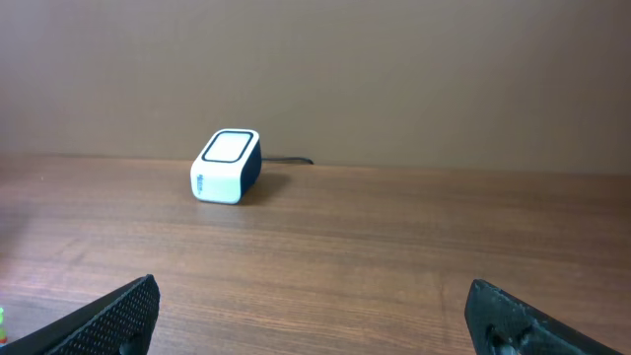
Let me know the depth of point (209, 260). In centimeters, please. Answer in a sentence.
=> The estimated depth of point (209, 260) from the camera is 39.0cm.
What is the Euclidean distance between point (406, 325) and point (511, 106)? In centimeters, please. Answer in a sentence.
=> In the real scene, point (406, 325) and point (511, 106) are separated by 42.5cm, point to point.
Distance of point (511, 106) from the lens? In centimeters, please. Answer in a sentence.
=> The distance between the lens and point (511, 106) is 53.1cm.
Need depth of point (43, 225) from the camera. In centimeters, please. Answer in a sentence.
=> From the viewpoint of this photo, point (43, 225) is 48.1cm away.
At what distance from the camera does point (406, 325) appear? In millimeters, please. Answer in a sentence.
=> The range from the camera to point (406, 325) is 295mm.
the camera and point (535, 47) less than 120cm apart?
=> Yes.
